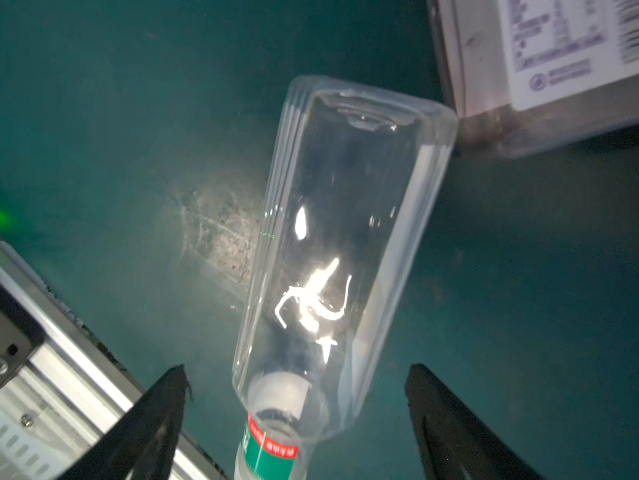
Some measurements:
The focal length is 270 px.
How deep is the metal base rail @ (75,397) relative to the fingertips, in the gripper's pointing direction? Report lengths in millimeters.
about 67 millimeters
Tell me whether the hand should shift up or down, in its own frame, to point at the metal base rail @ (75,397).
down
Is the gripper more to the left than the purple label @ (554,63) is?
yep
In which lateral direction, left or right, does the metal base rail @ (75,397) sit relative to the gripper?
left
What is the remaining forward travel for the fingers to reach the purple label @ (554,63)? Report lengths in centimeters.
about 4.7 centimeters
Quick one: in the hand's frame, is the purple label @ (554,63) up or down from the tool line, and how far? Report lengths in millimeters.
up: 92 millimeters
